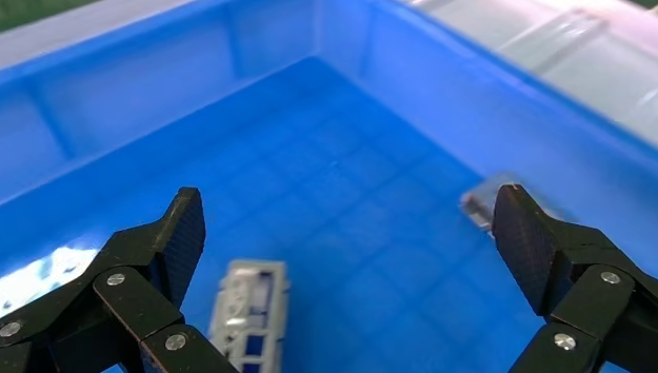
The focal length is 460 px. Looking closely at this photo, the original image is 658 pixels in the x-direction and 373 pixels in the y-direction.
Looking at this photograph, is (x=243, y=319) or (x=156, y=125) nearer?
(x=243, y=319)

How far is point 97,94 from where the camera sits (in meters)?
0.27

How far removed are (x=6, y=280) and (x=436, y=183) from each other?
0.24 meters

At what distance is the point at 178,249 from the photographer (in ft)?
0.43

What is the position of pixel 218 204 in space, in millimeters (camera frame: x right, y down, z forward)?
(-65, 11, 266)

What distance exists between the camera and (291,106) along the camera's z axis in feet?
1.05

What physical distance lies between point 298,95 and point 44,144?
16.3 centimetres

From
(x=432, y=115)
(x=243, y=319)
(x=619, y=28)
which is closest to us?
(x=243, y=319)

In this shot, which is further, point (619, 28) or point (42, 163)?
point (619, 28)

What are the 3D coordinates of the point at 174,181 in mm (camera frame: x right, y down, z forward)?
(-94, -3, 277)

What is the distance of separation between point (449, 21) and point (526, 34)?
0.07 m

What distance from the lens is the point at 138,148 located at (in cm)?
29.4

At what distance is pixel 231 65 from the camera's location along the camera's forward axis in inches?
12.42

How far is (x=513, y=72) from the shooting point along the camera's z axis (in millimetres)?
241

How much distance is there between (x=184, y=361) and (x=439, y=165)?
0.763 ft

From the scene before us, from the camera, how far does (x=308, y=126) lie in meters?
0.31

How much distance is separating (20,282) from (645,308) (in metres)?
0.27

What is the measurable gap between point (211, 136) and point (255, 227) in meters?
0.08

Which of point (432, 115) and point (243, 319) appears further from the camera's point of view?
point (432, 115)

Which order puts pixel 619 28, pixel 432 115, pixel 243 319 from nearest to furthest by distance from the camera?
pixel 243 319, pixel 432 115, pixel 619 28

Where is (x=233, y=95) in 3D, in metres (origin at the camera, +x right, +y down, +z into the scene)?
(-0.069, -0.066, 0.327)

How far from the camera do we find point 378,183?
278mm

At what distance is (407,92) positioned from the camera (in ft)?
0.99
